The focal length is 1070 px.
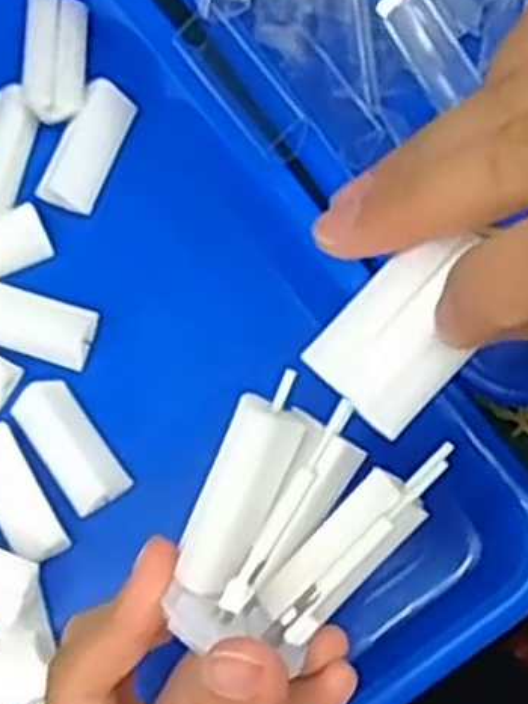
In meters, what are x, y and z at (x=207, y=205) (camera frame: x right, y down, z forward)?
(-0.020, -0.052, 0.397)

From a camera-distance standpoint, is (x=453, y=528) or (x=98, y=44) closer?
(x=453, y=528)

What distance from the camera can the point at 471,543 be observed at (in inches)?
13.90

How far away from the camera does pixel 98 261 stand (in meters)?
0.392

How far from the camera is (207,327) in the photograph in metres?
0.388

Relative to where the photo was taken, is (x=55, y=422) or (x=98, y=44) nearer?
(x=55, y=422)

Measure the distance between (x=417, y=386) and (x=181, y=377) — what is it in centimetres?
16.5

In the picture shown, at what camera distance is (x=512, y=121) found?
0.222 meters

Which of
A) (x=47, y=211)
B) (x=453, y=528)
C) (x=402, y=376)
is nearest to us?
(x=402, y=376)

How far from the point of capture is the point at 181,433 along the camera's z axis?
37.7cm

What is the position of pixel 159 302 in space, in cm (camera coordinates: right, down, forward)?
(-3.7, -1.7, 38.9)

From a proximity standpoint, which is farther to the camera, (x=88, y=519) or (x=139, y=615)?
(x=88, y=519)

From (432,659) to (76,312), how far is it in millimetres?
169

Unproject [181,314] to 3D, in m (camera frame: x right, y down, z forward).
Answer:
(-0.029, -0.013, 0.388)

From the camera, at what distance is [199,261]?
39.3cm

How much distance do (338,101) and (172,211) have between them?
7.1cm

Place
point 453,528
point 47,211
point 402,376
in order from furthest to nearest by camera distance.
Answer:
point 47,211 → point 453,528 → point 402,376

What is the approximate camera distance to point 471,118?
23.3cm

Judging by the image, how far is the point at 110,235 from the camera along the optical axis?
15.57 inches

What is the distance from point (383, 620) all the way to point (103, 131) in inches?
7.88

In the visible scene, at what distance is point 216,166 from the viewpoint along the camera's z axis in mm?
400

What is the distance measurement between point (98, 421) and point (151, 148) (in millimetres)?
104

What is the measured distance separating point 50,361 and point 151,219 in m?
0.064
